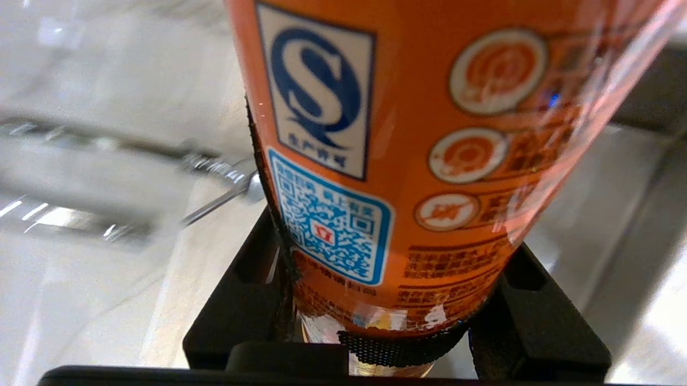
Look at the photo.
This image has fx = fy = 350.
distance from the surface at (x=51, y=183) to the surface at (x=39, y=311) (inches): 6.3
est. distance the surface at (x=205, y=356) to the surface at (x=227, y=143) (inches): 18.4
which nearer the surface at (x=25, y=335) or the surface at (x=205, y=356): surface at (x=205, y=356)
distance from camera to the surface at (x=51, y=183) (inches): 14.5
